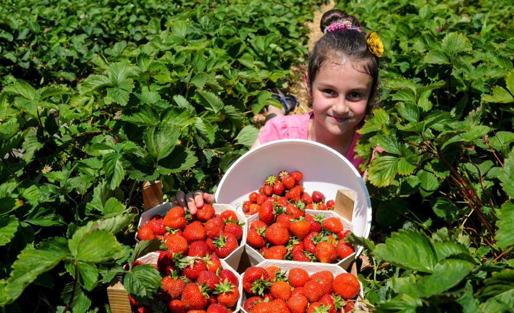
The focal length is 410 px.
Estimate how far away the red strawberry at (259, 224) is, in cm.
72.3
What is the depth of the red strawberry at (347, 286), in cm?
59.5
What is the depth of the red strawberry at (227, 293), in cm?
58.4
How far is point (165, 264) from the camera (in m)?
0.602
